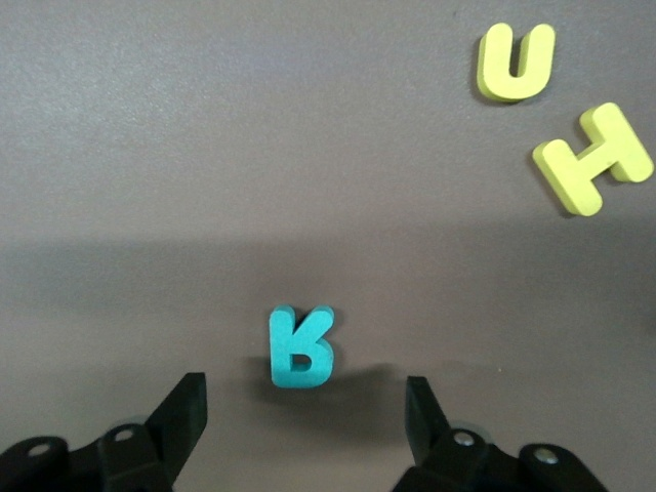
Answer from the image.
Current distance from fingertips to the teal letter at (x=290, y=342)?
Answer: Around 26 mm, I'd say.
